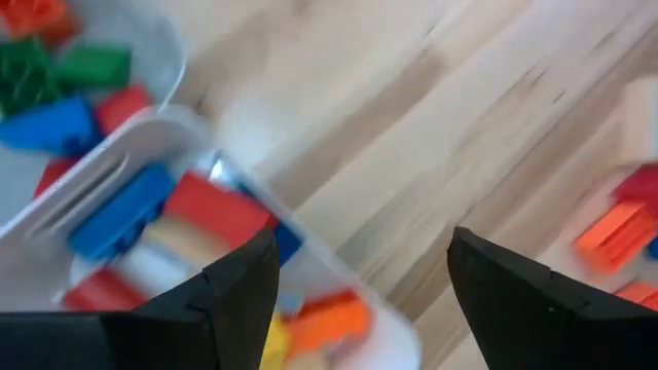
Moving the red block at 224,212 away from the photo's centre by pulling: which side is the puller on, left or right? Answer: Left
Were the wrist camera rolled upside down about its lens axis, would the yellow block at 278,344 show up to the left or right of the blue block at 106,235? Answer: Left
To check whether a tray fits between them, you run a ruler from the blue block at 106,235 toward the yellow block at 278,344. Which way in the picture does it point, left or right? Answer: Right
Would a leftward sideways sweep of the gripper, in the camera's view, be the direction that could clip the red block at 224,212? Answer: Yes
